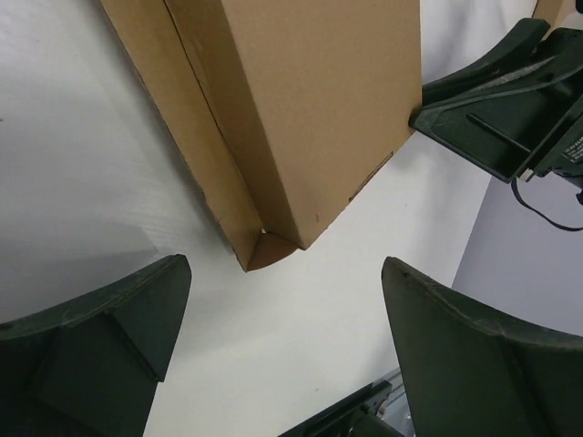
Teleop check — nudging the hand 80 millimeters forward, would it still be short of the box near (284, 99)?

no

